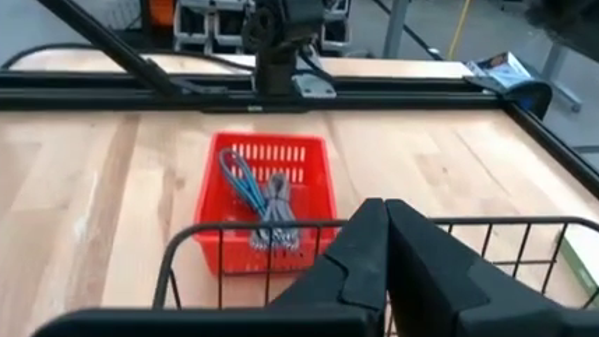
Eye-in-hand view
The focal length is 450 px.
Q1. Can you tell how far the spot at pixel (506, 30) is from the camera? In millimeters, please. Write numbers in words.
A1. Three thousand seven hundred eighty-six millimetres.

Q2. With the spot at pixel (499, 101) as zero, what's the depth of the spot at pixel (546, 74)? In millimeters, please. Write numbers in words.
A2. Two thousand two hundred two millimetres.

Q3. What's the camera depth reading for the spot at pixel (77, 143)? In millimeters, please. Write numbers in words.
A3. Five hundred twenty-one millimetres.

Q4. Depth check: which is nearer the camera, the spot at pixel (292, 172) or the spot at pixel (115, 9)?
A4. The spot at pixel (292, 172).

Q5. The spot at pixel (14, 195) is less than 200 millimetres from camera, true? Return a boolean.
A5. False

